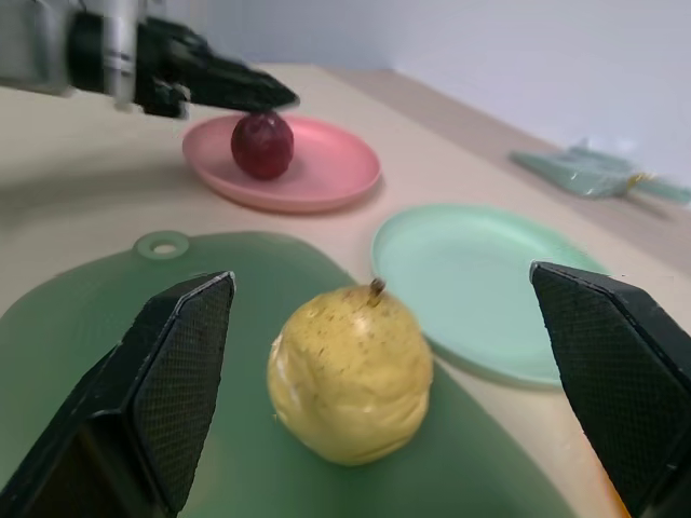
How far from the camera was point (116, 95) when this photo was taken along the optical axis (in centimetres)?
26.8

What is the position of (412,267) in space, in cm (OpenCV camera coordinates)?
(5.6, 0.7, 32.8)

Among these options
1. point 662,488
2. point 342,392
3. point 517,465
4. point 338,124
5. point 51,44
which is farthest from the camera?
point 338,124

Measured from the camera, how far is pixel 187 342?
0.07 m

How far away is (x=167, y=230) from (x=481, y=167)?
379 mm

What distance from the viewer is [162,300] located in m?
0.08

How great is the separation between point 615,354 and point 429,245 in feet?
0.94

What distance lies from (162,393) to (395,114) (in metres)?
0.64

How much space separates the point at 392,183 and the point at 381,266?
15.6cm

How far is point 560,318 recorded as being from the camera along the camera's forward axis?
89mm

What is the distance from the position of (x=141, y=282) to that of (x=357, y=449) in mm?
178

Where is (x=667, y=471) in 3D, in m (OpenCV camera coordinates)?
(0.047, 0.031, 0.061)

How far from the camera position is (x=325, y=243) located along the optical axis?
34.0 cm

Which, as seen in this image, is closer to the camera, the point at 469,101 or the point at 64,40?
the point at 64,40

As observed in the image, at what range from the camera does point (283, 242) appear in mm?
330

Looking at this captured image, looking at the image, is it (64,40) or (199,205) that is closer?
(64,40)

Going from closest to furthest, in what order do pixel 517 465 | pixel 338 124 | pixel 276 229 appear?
pixel 517 465, pixel 276 229, pixel 338 124

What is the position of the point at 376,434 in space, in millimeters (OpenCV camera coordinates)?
(14, 69, 166)

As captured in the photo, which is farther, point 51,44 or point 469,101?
point 469,101

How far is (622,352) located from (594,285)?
0.01m

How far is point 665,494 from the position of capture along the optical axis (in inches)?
2.43

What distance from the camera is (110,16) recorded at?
251mm

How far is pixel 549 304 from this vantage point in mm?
93
